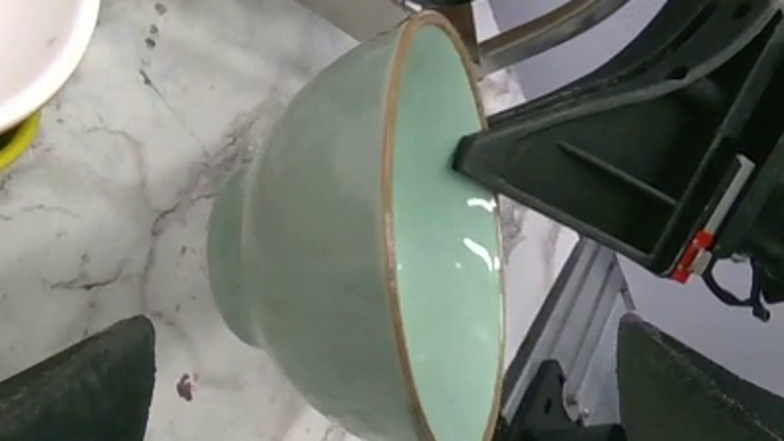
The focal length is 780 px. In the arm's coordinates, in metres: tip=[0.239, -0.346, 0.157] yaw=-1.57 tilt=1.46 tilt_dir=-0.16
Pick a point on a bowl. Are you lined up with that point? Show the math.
Bowl: at (354, 251)
Spot straight below the gripper: (383, 338)
Gap right in the image ≈ -0.006 m
Gap up in the image ≈ 0.017 m
Image right, in the arm's axes = (cos(yaw), sin(yaw)) = (cos(-1.57), sin(-1.57)) = (0.001, -1.000)
Image up, in the arm's axes = (-sin(yaw), cos(yaw)) = (1.000, 0.001)
Move = gap right · image right + gap up · image up = -0.006 · (0.001, -1.000) + 0.017 · (1.000, 0.001) = (0.017, 0.006) m
New position = tip + move = (0.239, -0.346) + (0.017, 0.006) = (0.256, -0.340) m
Length of the move = √(0.017² + 0.006²) = 0.018 m
Lined up (within 0.02 m)? 0.018 < 0.02, so yes
